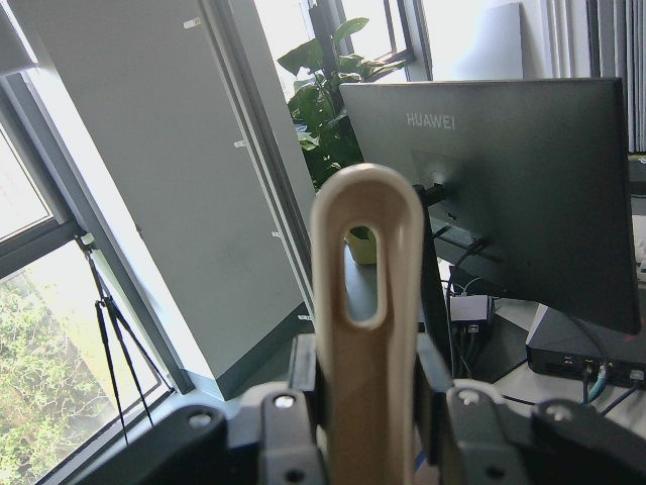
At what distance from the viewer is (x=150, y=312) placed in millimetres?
1987

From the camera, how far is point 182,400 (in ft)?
6.903

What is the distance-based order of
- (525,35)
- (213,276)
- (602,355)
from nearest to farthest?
(602,355) → (213,276) → (525,35)

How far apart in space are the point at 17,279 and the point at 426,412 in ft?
6.393

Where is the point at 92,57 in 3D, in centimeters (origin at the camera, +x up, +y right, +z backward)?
(57.1, -74.0, -145.9)

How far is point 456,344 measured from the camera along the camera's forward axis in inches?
31.26

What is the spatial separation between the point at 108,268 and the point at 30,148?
20.08 inches

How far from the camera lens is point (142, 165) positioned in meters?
1.630

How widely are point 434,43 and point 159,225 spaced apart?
2152 millimetres

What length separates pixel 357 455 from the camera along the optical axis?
144 millimetres

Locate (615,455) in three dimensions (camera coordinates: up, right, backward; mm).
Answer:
(-40, 53, -88)

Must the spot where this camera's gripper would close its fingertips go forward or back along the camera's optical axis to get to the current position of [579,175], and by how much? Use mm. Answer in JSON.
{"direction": "forward", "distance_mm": 338}

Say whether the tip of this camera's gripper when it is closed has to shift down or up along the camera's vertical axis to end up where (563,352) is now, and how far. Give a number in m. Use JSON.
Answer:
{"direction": "down", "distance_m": 0.126}

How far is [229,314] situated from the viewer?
1.986 metres

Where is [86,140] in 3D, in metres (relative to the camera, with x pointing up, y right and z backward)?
(0.322, -0.786, -1.513)

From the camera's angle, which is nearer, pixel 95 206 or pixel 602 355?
pixel 602 355

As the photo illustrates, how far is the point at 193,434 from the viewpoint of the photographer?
9.8 cm

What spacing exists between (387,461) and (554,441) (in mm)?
60

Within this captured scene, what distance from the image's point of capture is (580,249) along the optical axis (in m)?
0.553

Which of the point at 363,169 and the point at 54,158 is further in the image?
the point at 54,158

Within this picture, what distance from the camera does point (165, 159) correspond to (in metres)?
1.684

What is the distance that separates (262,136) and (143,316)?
1589 millimetres

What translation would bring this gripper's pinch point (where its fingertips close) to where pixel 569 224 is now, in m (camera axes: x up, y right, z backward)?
(0.058, 0.266, -0.388)

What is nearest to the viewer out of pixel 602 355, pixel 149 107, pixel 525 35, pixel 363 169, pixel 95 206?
pixel 363 169

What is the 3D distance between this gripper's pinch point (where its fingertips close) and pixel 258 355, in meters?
2.059

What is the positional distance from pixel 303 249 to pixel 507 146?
31.0 centimetres

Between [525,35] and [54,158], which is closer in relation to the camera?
[54,158]
